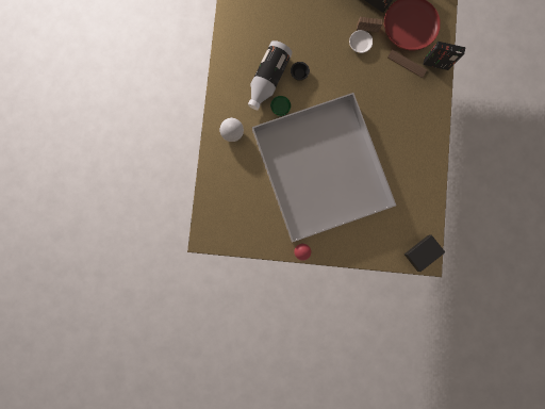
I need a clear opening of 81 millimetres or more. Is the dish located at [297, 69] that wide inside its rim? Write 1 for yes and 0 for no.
0
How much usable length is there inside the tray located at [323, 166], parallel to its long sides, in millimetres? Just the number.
303
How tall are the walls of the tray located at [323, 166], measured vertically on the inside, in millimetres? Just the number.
42
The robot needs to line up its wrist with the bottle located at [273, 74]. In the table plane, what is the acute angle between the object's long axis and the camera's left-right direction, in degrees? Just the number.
65
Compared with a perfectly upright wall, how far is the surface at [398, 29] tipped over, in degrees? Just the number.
90
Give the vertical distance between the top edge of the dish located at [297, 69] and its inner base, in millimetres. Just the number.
17
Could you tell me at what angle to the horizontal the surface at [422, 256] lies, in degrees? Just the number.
0
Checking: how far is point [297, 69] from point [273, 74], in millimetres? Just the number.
95
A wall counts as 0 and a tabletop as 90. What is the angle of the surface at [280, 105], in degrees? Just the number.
89
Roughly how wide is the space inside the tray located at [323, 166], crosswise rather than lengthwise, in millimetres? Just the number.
270
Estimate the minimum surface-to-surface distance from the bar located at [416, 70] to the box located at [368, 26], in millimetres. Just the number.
61
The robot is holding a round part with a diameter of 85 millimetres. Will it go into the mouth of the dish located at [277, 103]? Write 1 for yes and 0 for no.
0
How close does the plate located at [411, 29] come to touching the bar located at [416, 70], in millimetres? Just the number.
13
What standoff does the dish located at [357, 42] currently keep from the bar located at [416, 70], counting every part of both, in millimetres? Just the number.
53
